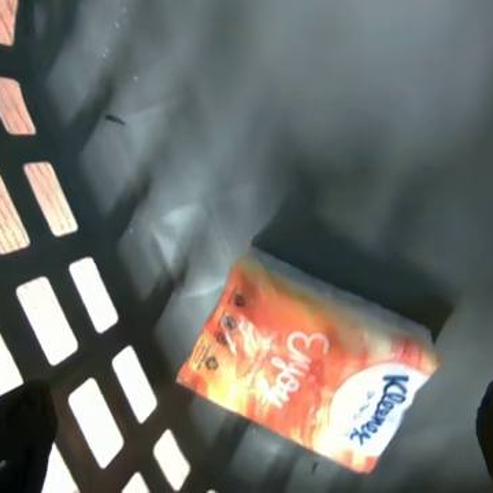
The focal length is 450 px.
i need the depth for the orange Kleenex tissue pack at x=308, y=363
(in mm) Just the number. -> 141
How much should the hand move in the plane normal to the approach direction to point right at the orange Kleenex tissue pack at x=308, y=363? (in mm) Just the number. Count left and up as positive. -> [-16, -23]
